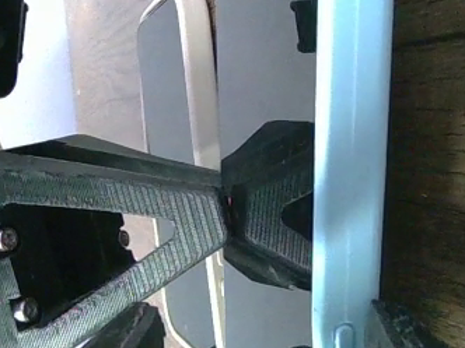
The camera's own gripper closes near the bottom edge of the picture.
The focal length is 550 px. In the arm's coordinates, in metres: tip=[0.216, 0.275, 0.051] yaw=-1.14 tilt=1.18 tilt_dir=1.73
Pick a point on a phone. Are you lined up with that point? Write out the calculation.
Phone: pixel (175, 45)
Going straight down, the gripper lands at: (308, 326)
Error right in the image ≈ -0.126 m
Error up in the image ≈ 0.048 m
Image right, in the arm's axes = (cos(yaw), sin(yaw)) = (cos(-1.14), sin(-1.14)) = (0.418, -0.909)
Image up, in the arm's axes = (-sin(yaw), cos(yaw)) = (0.909, 0.418)
Move = error right × image right + error up × image up = -0.126 × (0.418, -0.909) + 0.048 × (0.909, 0.418) = (-0.009, 0.135) m
Goal = tip + move = (0.216, 0.275) + (-0.009, 0.135) = (0.207, 0.410) m
Distance to move = √((-0.009)² + 0.135²) = 0.135 m
Lined up (within 0.02 m)? 0.135 ≥ 0.02, so no
